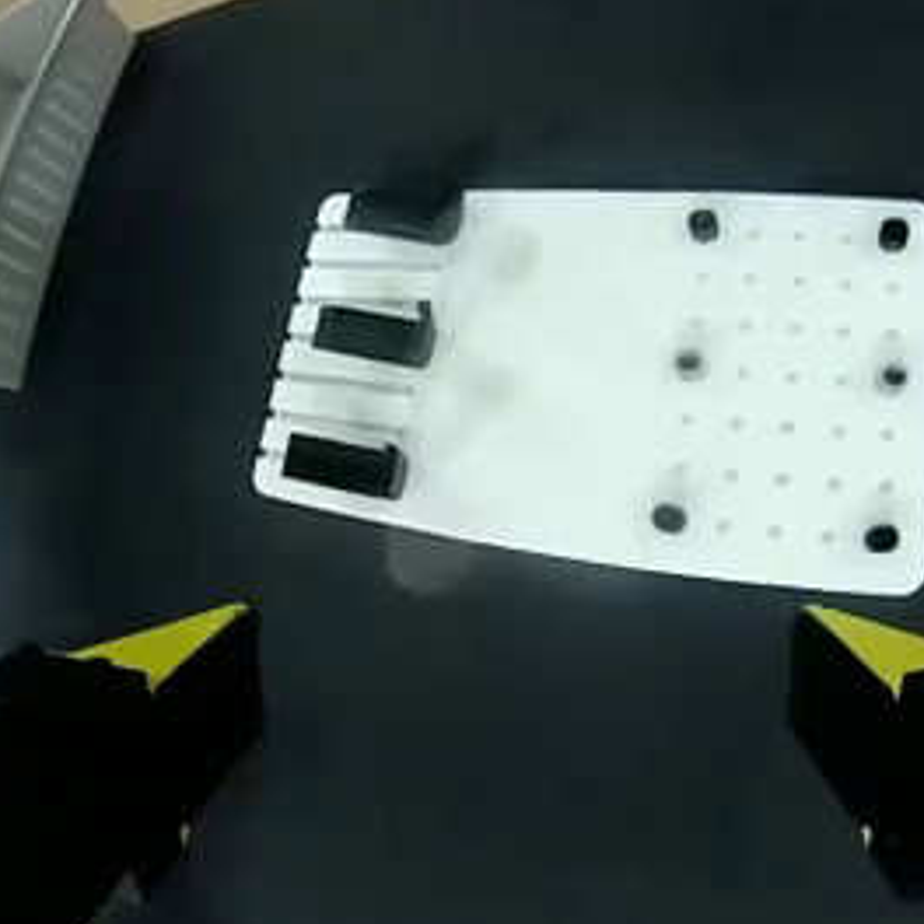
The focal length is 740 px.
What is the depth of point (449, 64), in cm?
38.2
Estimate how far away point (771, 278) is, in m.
0.289
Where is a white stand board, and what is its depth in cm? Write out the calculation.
Pixel: (649, 400)
Opposite edges: (589, 560), (613, 194)
Size in pixels = sqrt((613 - 589)^2 + (560 - 194)^2) = 367 px
True size ≈ 15.6 cm
Distance from the camera = focal length * true size / size in pixels = 740 * 15.6 / 367 = 31.5 cm
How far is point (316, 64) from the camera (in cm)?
41.7
